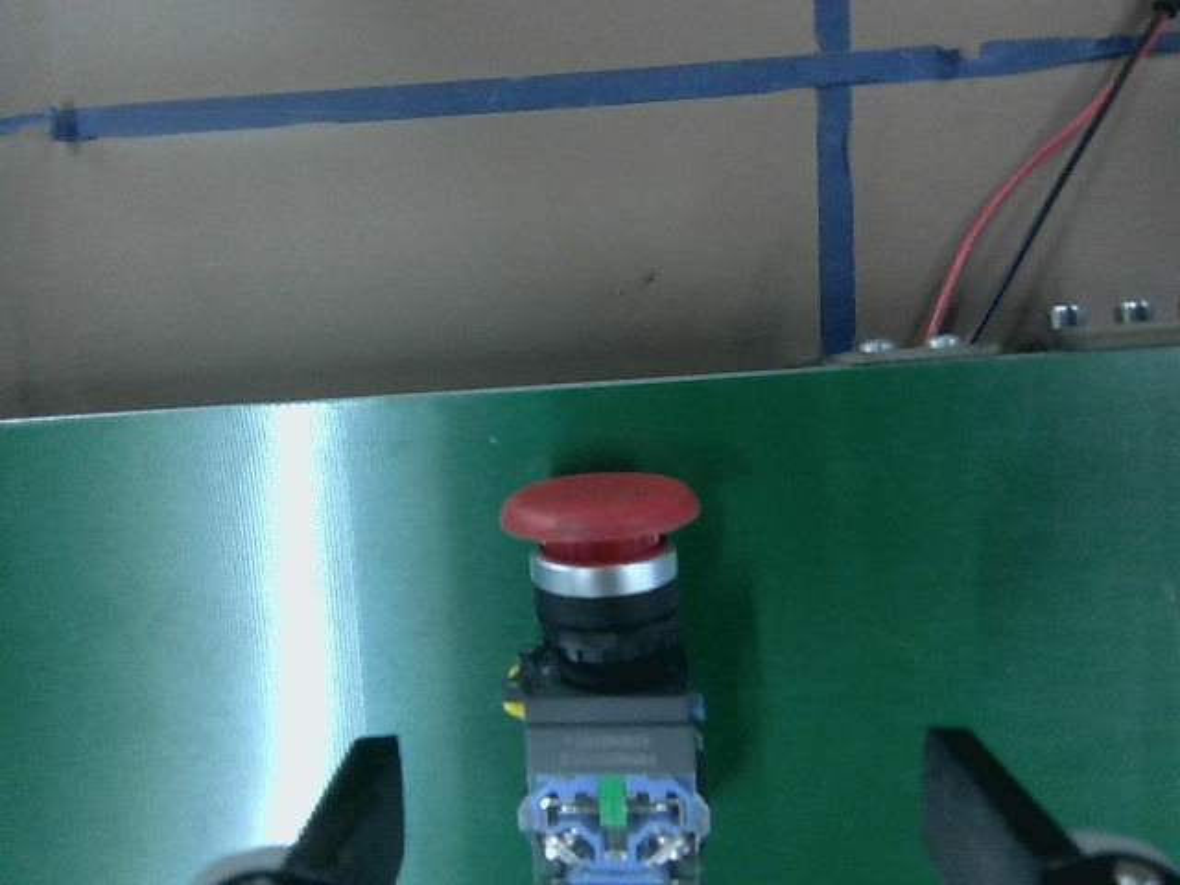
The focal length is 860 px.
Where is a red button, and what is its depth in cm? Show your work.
Position in the image: (587, 517)
Opposite edges: (502, 519), (692, 519)
Apparent size = 692 − 502 = 190 px
Real size ≈ 4.0 cm
Depth = focal length × real size ÷ apparent size = 860 × 4.0 ÷ 190 = 18.1 cm
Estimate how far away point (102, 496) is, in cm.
20.3
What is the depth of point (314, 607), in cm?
20.1
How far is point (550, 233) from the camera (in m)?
0.258
